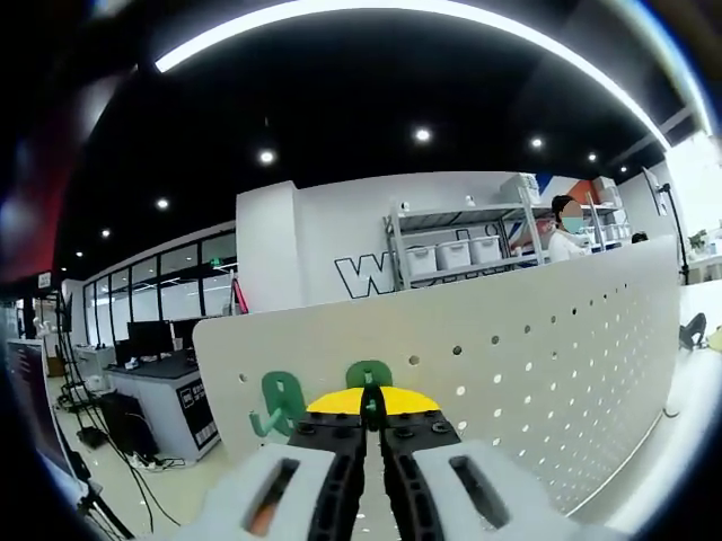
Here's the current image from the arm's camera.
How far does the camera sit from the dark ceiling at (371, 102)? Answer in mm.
approx. 2000 millimetres

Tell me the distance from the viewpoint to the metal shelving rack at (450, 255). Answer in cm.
approx. 203.6 centimetres

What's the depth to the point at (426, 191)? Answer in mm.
approx. 2723 millimetres

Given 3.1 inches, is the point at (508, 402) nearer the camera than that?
nope

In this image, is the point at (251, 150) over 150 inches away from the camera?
nope

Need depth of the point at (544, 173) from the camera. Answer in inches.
approx. 113.0 inches

